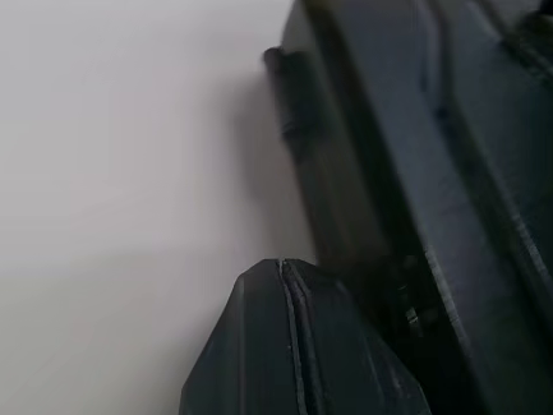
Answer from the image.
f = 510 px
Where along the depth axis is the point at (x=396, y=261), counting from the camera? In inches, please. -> 3.2 inches
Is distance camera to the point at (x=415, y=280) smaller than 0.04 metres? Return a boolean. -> False
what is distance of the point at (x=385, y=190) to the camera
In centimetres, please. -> 8.7 centimetres
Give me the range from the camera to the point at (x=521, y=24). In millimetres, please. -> 131 millimetres
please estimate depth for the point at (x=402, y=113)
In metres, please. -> 0.097 metres
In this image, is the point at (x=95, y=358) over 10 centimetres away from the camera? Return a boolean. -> False
